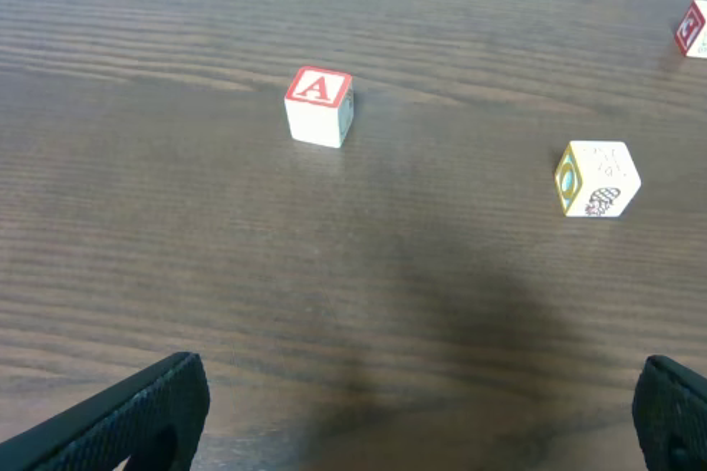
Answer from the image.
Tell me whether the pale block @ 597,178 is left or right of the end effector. Right
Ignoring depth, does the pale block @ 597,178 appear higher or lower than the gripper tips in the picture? Higher
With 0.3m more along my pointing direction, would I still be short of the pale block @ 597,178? No
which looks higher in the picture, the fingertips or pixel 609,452 The fingertips
